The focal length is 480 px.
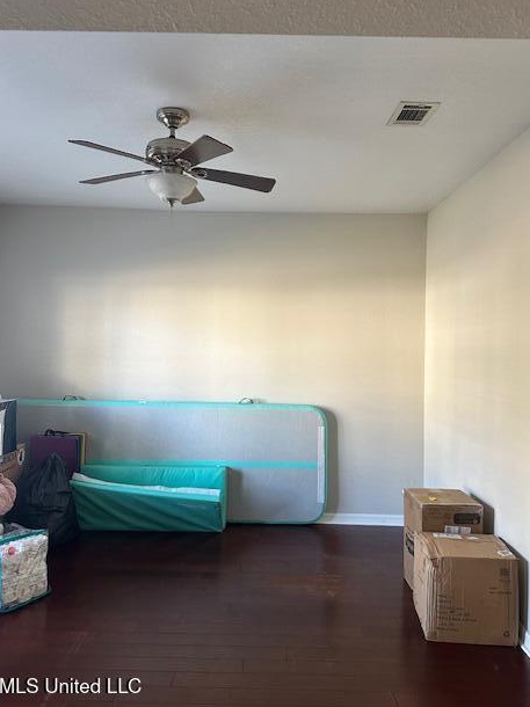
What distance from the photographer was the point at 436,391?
3696mm

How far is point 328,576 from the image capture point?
309 cm

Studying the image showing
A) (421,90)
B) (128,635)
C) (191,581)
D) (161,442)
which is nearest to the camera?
(421,90)

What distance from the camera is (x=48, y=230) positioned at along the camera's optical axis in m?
4.06

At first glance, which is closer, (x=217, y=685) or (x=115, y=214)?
(x=217, y=685)

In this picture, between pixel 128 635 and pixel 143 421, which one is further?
pixel 143 421

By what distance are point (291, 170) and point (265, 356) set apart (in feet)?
5.20

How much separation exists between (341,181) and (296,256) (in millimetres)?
933

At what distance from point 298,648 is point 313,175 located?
271 cm

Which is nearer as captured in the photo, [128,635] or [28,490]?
[128,635]

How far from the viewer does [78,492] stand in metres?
3.61

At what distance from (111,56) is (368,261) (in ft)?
8.77

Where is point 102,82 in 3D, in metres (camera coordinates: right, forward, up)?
(-0.68, 2.00, 1.14)

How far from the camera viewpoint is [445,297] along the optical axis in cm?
352

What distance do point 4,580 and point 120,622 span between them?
683 mm

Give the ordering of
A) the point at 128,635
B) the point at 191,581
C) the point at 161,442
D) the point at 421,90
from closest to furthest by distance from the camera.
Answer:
the point at 421,90
the point at 128,635
the point at 191,581
the point at 161,442

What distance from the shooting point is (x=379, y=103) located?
214cm

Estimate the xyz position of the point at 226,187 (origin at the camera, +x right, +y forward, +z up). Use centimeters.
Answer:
(-27, 338, 118)

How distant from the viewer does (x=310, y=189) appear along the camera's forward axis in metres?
3.38

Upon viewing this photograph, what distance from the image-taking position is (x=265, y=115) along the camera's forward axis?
89.3 inches

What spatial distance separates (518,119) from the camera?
2268mm

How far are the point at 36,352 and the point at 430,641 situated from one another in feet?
11.6

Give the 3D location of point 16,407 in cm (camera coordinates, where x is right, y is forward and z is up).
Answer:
(-198, 384, -43)
